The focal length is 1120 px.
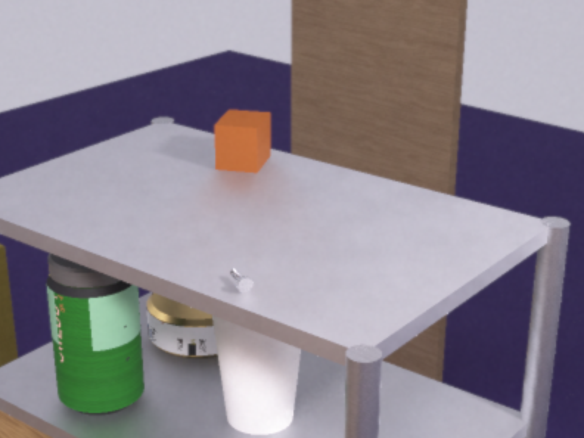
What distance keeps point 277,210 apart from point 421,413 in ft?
0.603

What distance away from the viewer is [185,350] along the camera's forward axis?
87.3cm

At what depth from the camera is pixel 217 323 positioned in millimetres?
756

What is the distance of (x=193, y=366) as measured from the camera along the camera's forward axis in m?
0.869

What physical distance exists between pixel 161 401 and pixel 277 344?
124 mm

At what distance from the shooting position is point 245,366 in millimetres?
756

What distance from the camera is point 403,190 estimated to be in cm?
79.8

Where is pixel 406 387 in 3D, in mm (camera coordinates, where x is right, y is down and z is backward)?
(86, 126, -842)

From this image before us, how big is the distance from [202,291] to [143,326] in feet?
0.952

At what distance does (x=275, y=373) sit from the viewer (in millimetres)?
760

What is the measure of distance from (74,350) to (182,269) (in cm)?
14.5

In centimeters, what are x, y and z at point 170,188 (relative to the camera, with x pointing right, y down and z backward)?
(-8.7, -2.2, -80.4)

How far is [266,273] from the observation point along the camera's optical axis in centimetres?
67.4

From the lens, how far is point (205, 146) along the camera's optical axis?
887mm

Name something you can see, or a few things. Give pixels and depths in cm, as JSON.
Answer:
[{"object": "jar", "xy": [95, 338], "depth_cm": 77.3}, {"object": "block", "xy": [242, 140], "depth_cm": 82.4}]
